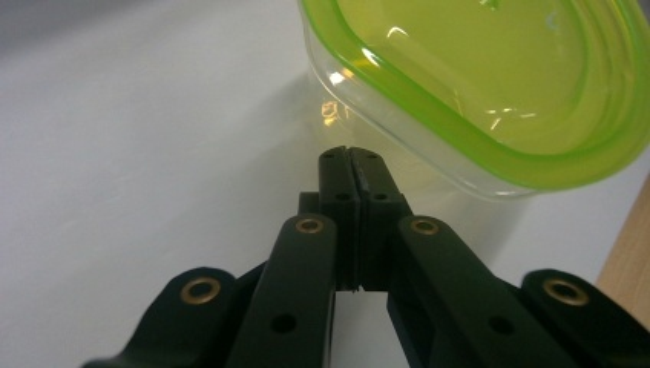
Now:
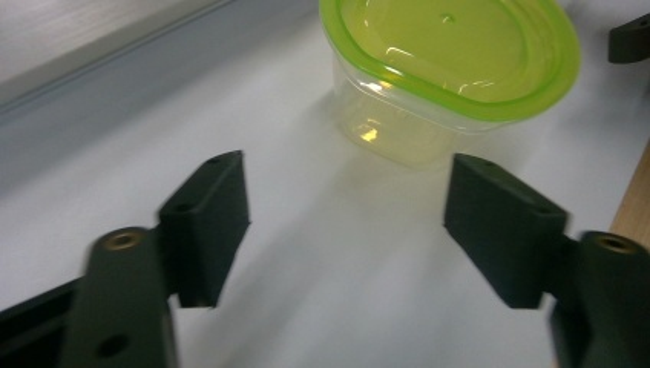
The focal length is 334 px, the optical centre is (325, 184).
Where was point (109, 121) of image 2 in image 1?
out of view
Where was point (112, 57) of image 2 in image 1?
out of view
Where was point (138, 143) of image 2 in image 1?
[174, 19]
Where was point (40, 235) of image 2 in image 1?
[61, 107]
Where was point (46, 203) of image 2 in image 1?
[65, 71]
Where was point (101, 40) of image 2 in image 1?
out of view
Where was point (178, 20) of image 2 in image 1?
out of view
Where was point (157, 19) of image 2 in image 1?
out of view
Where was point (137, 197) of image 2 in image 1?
[175, 80]
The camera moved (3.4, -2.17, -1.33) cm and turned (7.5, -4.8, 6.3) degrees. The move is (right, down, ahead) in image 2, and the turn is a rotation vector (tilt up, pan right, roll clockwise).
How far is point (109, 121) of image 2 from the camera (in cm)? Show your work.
Same point in image 1: out of view, so can't triangulate
Estimated depth ≈ 15.9 cm
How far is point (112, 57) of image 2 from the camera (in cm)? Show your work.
Same point in image 1: out of view, so can't triangulate
Estimated depth ≈ 17.4 cm
